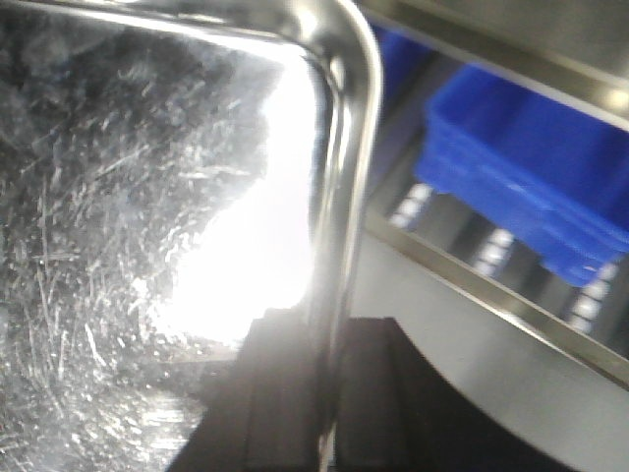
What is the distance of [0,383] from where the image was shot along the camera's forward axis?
0.496 ft

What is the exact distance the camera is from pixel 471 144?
682mm

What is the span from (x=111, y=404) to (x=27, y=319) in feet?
0.120

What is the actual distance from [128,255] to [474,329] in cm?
84.0

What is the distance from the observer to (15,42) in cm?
14.6

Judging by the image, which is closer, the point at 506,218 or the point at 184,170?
the point at 184,170

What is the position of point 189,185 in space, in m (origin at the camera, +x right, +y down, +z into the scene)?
(-0.038, -0.010, 0.147)

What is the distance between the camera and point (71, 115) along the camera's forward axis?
14.5 cm

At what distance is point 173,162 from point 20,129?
0.046 metres

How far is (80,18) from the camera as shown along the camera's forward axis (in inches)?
5.87

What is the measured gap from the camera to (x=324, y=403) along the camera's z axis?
92 mm

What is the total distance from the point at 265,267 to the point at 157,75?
0.067 m

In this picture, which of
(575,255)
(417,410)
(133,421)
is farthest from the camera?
(575,255)

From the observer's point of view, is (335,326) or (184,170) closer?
(335,326)

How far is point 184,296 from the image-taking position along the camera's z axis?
149mm

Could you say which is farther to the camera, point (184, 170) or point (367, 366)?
point (184, 170)

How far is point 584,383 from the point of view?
0.934 m

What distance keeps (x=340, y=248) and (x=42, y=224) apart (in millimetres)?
90

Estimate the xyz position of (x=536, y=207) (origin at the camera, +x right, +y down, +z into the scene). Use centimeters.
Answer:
(30.9, -1.6, 68.7)

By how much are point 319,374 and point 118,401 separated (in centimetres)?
8.2

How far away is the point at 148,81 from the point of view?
0.478 ft

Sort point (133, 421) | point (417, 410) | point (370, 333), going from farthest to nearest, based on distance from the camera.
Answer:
point (133, 421), point (370, 333), point (417, 410)

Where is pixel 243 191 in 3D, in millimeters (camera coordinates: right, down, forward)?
(-22, -9, 151)
